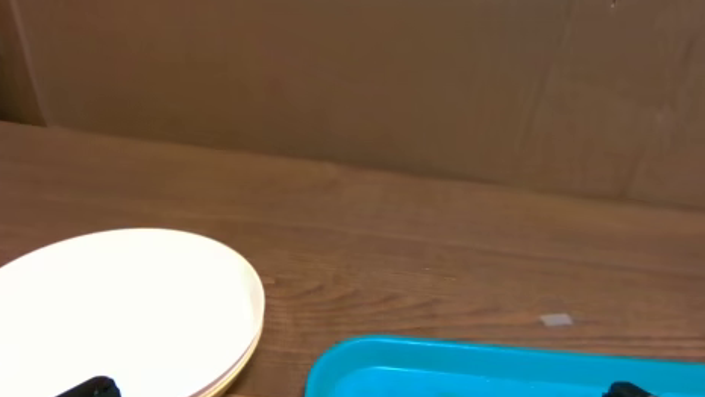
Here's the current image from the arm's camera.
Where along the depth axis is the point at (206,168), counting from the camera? 577 mm.
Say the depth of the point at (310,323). 358 mm.
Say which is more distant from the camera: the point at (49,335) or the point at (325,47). The point at (325,47).
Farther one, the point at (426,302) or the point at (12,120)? The point at (12,120).
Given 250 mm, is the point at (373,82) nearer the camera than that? No.
